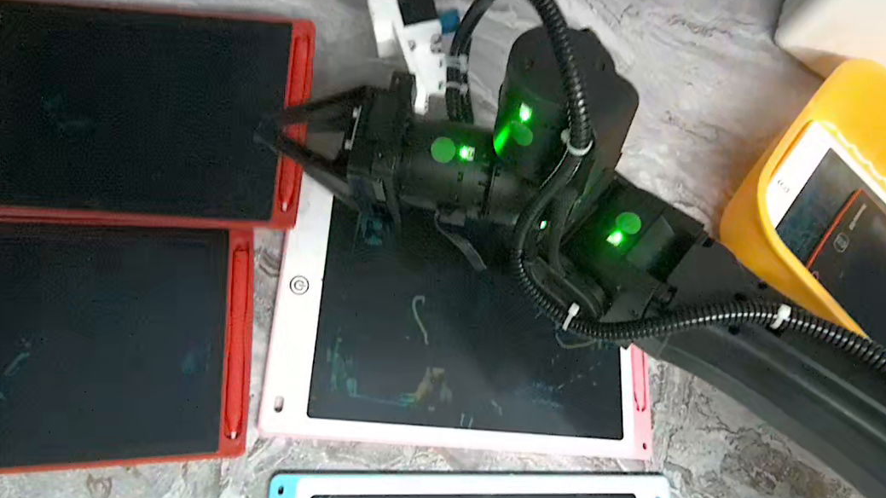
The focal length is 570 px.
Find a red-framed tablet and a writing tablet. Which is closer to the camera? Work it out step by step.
Red-framed tablet: at (111, 106), depth ≈ 40.0 cm
Writing tablet: at (20, 347), depth ≈ 34.2 cm
Compare the depths: 34.2 < 40.0
Closer: writing tablet
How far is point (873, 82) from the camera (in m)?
0.529
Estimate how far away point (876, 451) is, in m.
0.277
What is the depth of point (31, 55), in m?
0.397
